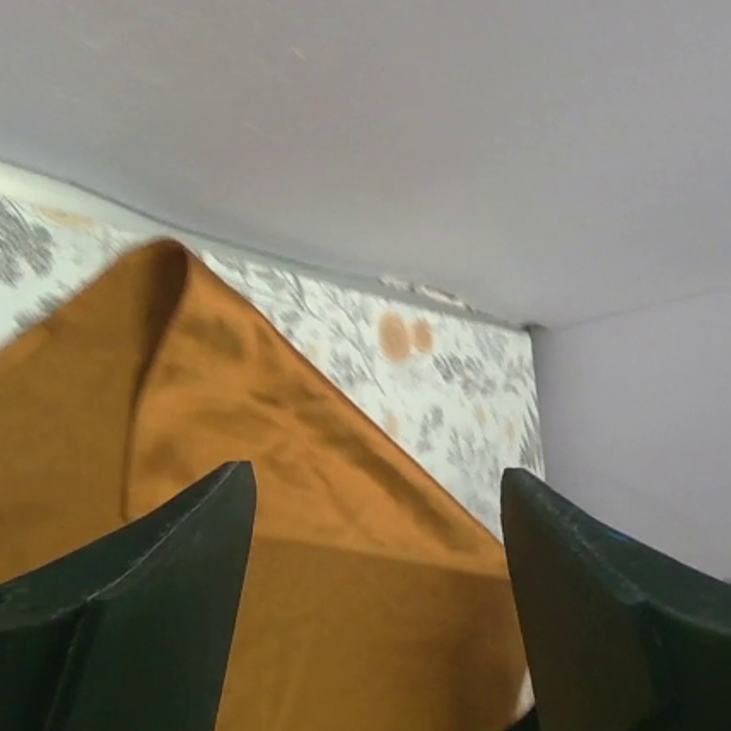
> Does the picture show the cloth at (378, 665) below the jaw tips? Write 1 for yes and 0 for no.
1
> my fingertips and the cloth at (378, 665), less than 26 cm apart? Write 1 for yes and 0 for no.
0
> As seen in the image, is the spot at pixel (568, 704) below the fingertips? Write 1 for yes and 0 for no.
1
